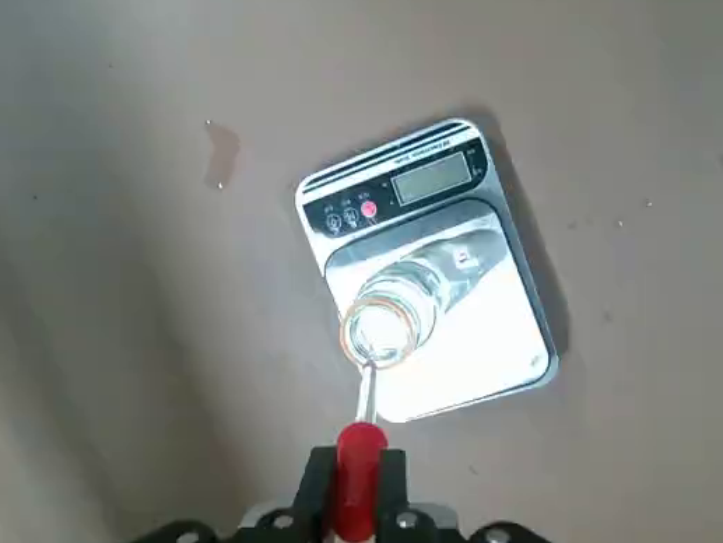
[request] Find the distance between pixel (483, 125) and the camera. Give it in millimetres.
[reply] 390
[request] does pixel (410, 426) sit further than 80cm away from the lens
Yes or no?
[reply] no
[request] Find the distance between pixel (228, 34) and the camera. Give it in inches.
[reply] 16.8
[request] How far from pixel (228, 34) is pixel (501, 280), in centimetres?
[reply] 28.0
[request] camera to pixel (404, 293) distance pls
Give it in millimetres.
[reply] 320
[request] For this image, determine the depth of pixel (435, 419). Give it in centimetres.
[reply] 44.5
